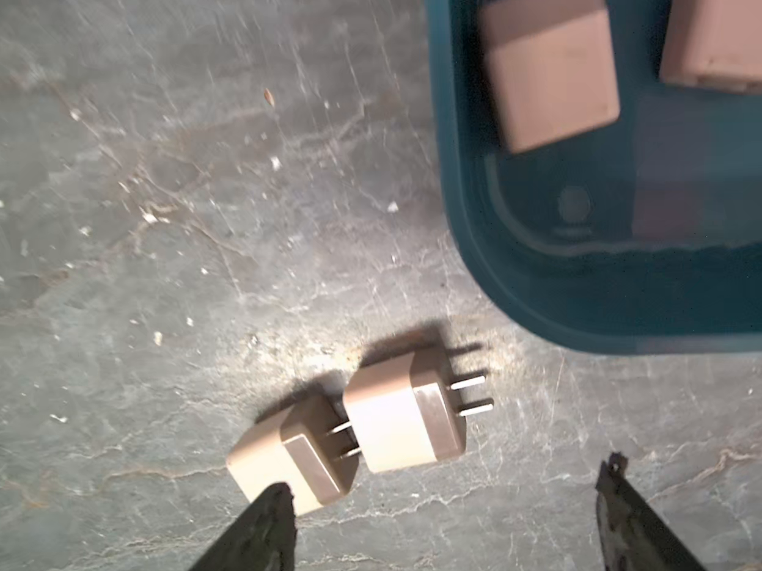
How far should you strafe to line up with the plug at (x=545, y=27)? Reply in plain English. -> The horizontal offset in the image from the tool tip to the plug at (x=545, y=27) is 33 mm to the right.
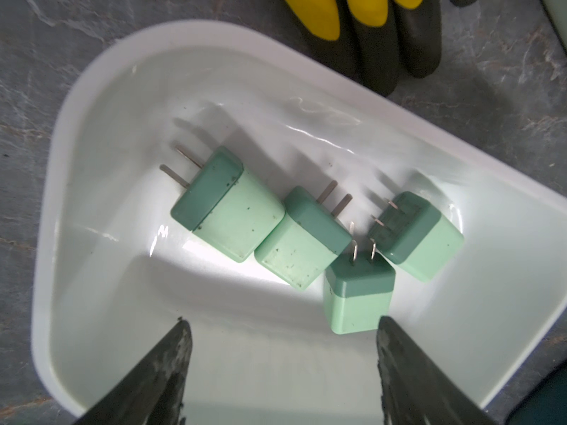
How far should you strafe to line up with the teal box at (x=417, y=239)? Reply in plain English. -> The horizontal offset in the image from the tool tip to the teal box at (x=417, y=239) is 84 mm to the right.
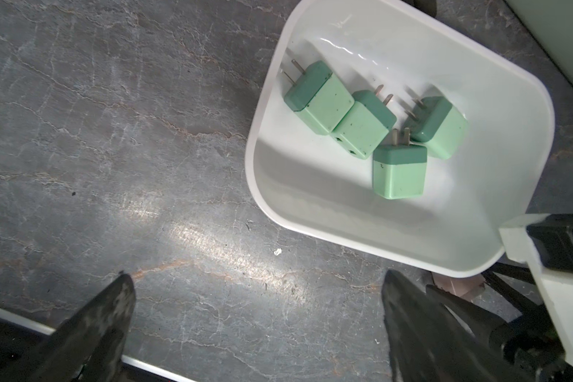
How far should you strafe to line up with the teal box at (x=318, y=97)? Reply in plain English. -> The horizontal offset in the image from the tool tip to the teal box at (x=318, y=97) is 54 mm to the right.
